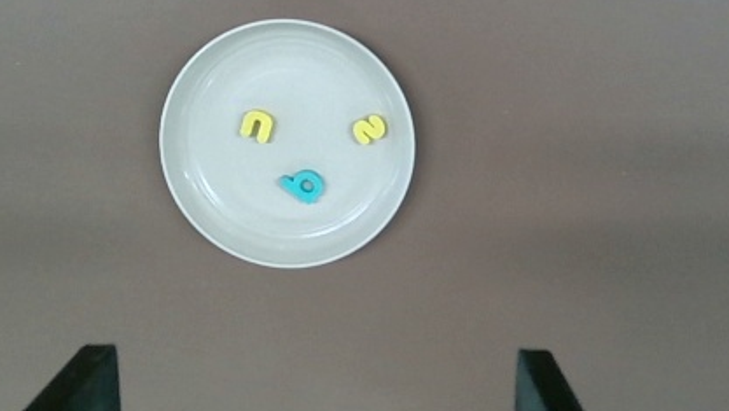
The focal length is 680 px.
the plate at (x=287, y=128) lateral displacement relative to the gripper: left: 5.0 centimeters
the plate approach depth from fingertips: 38.5 centimeters
